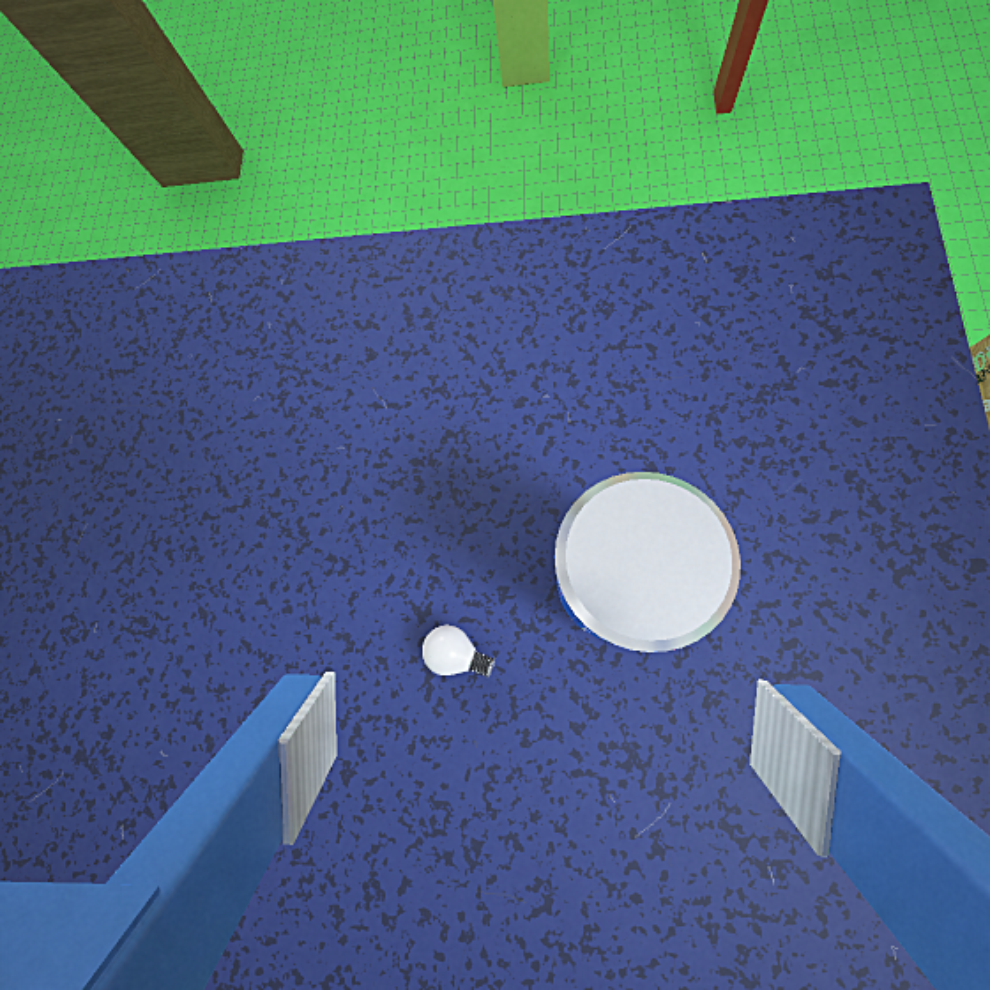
I need to move sideways to line up with point (564,269), and the move is 0.037 metres to the right.
Pointing the TCP at point (145,817) means moving it in the image down.
The bulb lies ahead of the gripper tips, along the gripper axis, by 0.170 metres.
To face point (511,324) head-on, the arm should shift in its camera frame up.
Only counting the approach direction, the can is forward of the fingertip plane by 0.085 metres.
Counting only the direction the gripper points, point (145,817) is ahead of the jaw tips by 0.179 metres.
